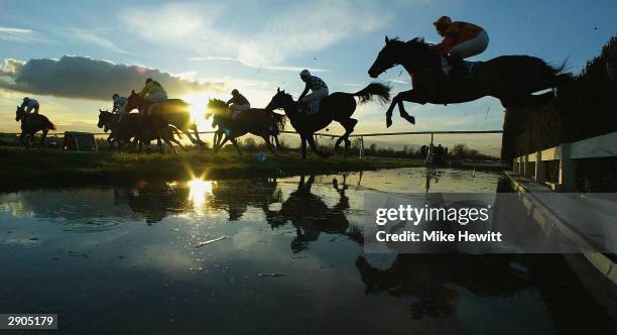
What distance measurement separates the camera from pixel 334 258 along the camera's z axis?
323cm

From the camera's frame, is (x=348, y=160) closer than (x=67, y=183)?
No

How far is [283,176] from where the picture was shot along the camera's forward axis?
41.4 feet

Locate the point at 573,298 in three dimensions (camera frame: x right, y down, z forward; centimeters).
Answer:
(149, 73, 239)

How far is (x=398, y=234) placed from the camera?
416cm

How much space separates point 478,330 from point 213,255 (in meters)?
1.96

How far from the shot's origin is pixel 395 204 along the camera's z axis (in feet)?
20.3

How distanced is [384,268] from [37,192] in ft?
21.0

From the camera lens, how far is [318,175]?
13.5 m

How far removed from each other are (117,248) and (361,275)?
6.42 feet

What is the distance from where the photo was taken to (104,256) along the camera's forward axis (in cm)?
312

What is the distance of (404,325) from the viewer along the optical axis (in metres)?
2.00

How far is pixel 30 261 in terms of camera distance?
9.64 ft

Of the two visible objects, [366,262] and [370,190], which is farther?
[370,190]

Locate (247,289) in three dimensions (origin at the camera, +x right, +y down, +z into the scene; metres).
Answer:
(-0.35, 0.71, 2.47)

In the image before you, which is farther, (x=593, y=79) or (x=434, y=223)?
(x=593, y=79)

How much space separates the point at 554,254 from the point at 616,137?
5.23 feet

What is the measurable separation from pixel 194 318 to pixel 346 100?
13.0 meters

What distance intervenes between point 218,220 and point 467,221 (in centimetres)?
289

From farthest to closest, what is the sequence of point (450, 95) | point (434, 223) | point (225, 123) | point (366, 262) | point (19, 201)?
1. point (225, 123)
2. point (450, 95)
3. point (19, 201)
4. point (434, 223)
5. point (366, 262)

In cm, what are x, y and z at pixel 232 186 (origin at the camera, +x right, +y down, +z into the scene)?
(-159, 39, 886)

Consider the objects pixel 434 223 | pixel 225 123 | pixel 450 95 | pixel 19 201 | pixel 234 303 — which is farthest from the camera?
pixel 225 123

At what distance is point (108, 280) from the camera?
259cm
